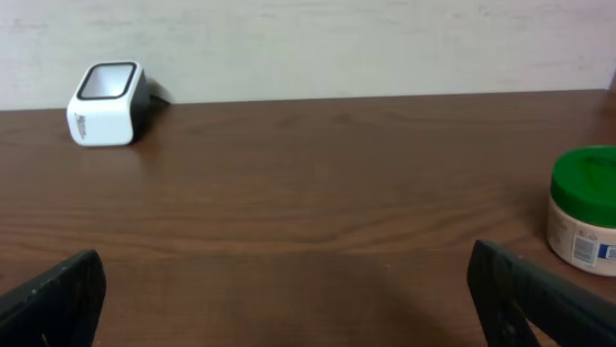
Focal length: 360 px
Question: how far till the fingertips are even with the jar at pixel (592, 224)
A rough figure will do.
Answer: 15 cm.

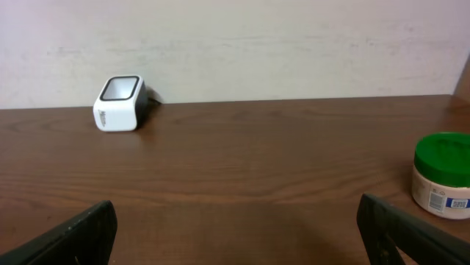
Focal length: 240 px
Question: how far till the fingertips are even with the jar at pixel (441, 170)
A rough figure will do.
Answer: 15 cm.

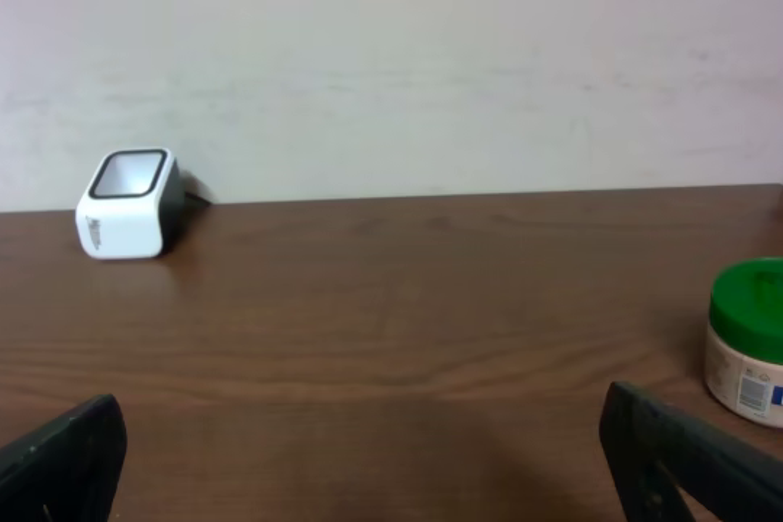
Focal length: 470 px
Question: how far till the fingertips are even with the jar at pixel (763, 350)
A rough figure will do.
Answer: 15 cm.

